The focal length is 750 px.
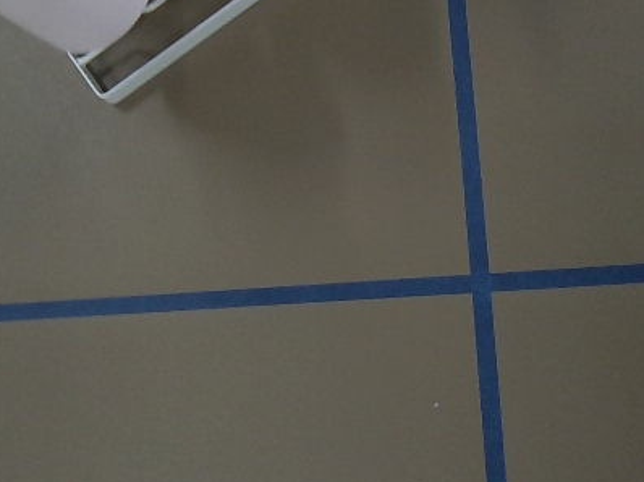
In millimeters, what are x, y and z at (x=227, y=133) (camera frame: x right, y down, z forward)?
(-54, -62, 434)

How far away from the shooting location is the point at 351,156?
1.375 ft

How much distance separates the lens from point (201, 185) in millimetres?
434

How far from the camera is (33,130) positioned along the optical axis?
45.6 centimetres

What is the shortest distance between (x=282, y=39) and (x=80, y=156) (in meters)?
0.138

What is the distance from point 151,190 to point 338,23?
0.145 m

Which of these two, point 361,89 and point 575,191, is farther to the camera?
point 361,89

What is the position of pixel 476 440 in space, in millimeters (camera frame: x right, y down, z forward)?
(80, 104, 395)

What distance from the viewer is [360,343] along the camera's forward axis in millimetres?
410

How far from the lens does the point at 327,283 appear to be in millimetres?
415

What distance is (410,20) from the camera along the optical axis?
1.375 feet

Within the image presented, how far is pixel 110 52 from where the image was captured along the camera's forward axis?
1.475 ft

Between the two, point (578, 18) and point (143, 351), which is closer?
point (578, 18)

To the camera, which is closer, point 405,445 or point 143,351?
point 405,445

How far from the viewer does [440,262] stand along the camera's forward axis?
406 mm

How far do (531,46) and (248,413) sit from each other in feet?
0.835

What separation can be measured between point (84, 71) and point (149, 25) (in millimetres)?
47

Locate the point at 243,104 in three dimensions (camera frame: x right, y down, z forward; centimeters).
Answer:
(-4.5, -7.9, 43.3)

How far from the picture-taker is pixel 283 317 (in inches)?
16.47

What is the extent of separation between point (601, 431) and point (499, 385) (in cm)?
5.5

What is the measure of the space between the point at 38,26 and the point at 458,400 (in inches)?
10.85
